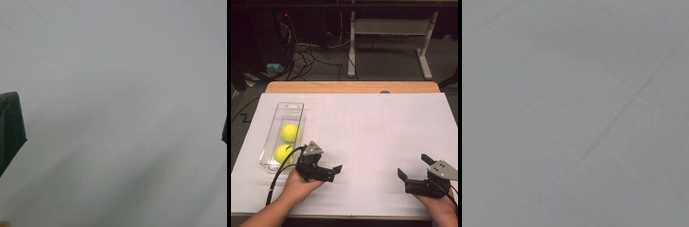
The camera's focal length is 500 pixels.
**Question:** How far away from the viewer does the point at (x=685, y=100) sit? Reply in plain English.
**Answer:** That's 24 centimetres.

**Question:** Is the point at (x=660, y=10) or is the point at (x=492, y=107) the farther one from the camera? Reply in plain English.
**Answer:** The point at (x=660, y=10).

**Question:** At what distance from the camera does the point at (x=662, y=96) appear? Reply in plain English.
**Answer:** Approximately 24 centimetres.

